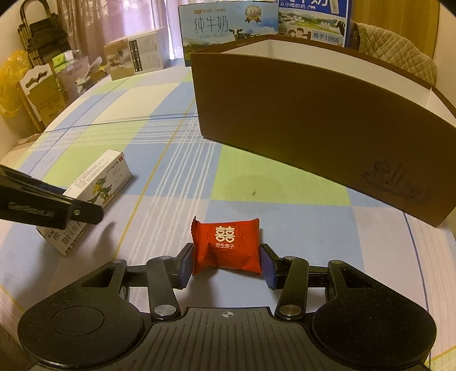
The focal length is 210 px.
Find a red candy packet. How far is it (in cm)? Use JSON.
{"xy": [227, 247], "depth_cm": 13.3}
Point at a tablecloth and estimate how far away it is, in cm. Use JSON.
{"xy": [177, 160], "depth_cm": 25.9}
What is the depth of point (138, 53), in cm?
49.8
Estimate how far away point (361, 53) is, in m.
0.263
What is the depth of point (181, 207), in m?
0.208
